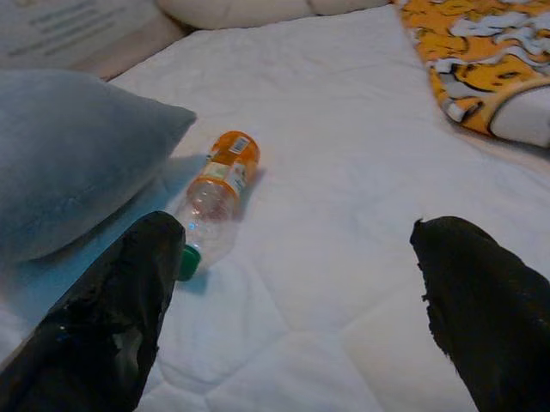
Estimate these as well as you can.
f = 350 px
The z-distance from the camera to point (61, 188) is 290 millimeters.
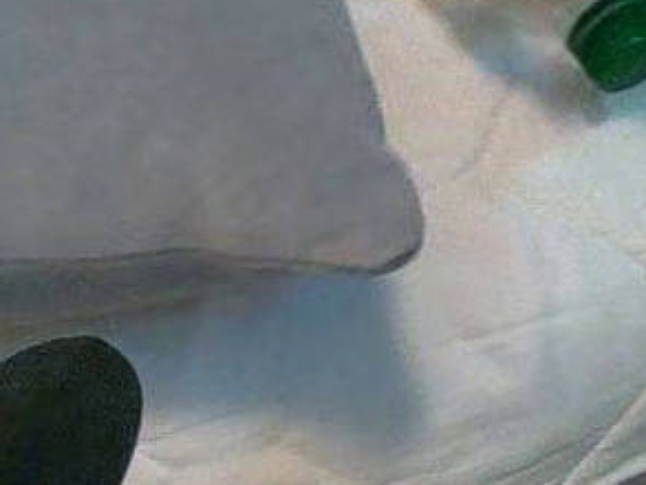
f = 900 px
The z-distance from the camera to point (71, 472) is 81 millimeters.
